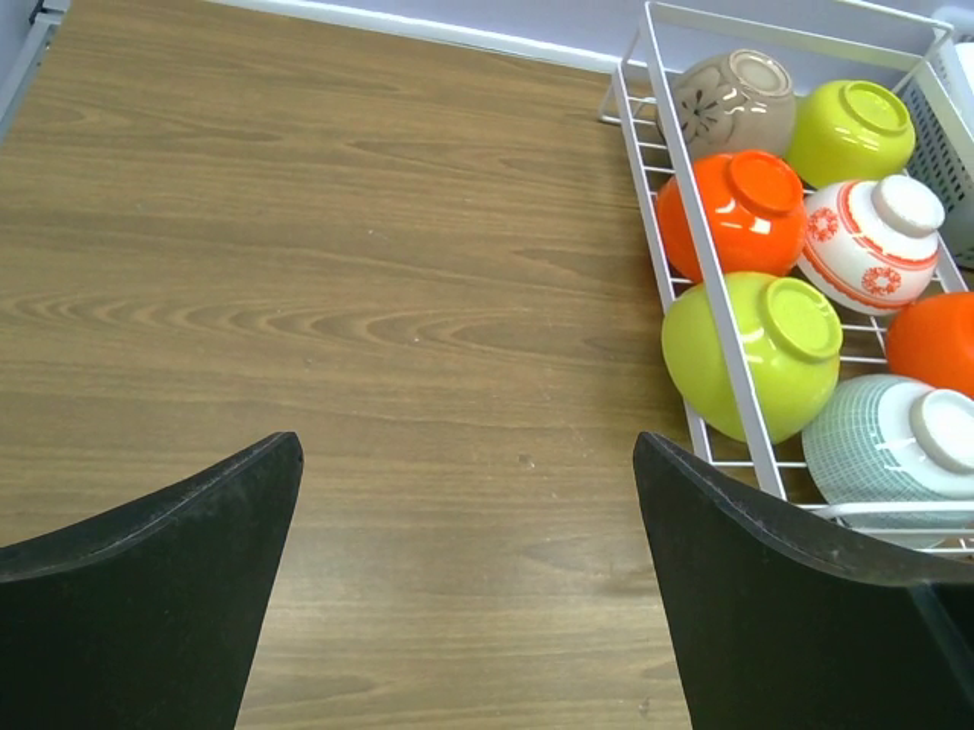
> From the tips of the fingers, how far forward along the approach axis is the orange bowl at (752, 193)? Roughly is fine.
approx. 10 inches
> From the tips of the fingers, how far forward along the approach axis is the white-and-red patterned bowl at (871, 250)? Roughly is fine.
approx. 10 inches
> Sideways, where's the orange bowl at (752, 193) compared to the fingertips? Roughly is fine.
7 inches right
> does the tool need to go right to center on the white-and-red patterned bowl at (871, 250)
yes
